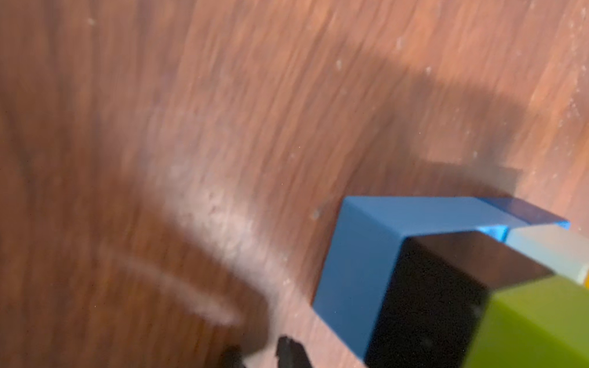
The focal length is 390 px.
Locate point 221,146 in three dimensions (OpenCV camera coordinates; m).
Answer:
(-0.014, -0.007, 0.071)

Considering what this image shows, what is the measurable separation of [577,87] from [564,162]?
0.03 m

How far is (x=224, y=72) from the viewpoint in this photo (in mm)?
66

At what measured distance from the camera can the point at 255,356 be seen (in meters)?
0.10

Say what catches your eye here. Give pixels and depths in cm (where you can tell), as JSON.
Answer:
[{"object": "white brick", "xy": [563, 252]}, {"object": "black brick", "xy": [431, 320], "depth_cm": 8.0}, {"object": "long light-blue brick", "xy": [365, 258], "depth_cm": 9.2}]

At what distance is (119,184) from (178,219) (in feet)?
0.04

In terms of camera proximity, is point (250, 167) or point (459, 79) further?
point (459, 79)

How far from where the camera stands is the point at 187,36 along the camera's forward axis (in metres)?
0.06

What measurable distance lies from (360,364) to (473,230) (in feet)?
0.19

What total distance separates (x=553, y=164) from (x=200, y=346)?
0.15 meters

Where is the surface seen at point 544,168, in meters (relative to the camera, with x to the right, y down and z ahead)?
(0.097, -0.007, 0.159)

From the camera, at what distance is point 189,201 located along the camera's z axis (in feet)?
0.24

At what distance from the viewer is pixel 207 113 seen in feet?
0.22

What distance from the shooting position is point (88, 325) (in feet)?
0.23

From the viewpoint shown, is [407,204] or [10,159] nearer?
[10,159]

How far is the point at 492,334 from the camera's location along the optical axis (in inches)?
2.83

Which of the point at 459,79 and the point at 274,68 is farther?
the point at 459,79

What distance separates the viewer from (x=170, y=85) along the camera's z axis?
2.41 inches
